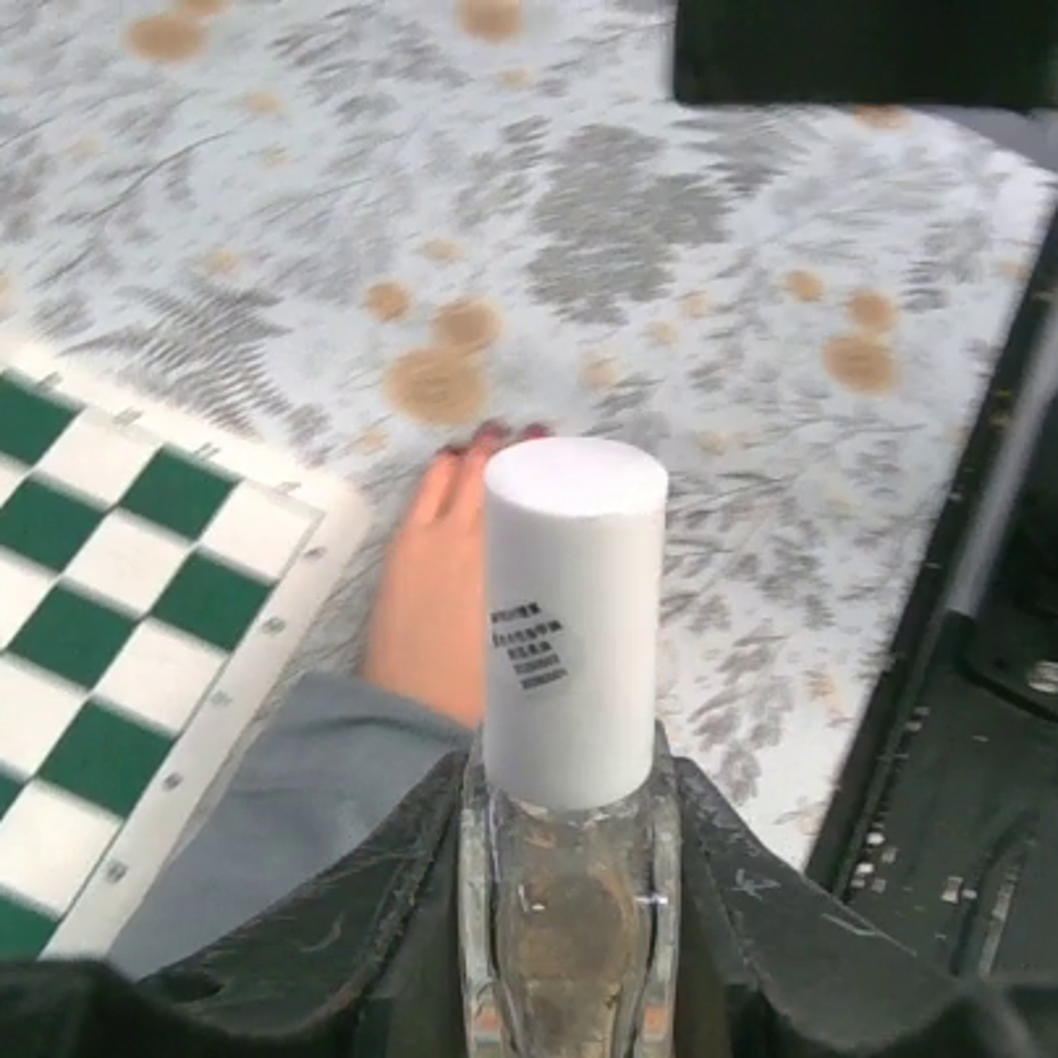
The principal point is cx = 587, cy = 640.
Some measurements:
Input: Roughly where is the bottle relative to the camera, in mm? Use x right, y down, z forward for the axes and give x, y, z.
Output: (-2, 17, 104)
